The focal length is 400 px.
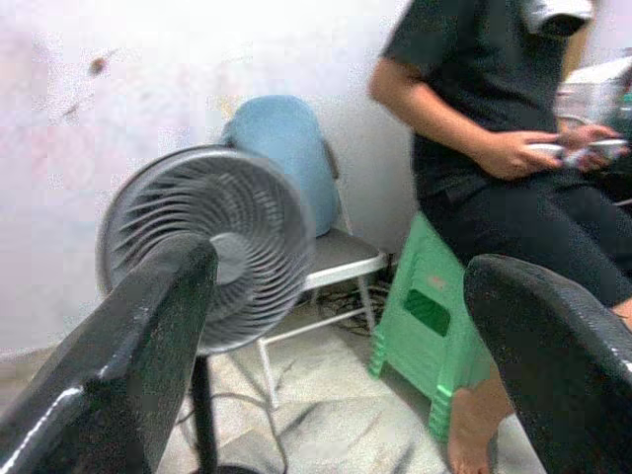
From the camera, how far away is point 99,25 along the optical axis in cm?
97.5

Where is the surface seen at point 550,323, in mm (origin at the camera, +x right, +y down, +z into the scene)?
(41, 16, 71)

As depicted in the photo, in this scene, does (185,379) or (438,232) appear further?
(438,232)

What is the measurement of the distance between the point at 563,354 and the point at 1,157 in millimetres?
1219

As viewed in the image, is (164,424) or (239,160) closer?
(164,424)

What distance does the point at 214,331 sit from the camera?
1.689 feet

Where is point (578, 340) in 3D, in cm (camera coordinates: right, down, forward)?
(4.2, 1.7, 6.4)

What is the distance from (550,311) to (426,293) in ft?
3.456

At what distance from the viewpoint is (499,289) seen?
89 millimetres

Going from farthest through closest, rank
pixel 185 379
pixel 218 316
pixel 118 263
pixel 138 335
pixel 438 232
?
pixel 438 232, pixel 218 316, pixel 118 263, pixel 185 379, pixel 138 335

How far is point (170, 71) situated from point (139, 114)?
0.473ft

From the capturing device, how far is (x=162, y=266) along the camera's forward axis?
77 mm

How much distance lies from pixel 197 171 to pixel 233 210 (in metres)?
0.065

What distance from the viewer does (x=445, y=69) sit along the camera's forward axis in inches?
33.78

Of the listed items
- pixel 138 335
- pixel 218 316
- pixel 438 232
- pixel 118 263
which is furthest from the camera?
pixel 438 232

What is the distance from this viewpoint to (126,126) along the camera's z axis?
108.7 cm

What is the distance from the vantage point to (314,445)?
3.312ft

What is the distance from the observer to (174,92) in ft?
3.686

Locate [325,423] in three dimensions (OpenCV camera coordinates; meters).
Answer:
(0.015, 0.505, 1.078)

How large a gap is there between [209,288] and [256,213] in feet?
1.403

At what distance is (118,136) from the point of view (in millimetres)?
1083

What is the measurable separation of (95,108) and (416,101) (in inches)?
31.79
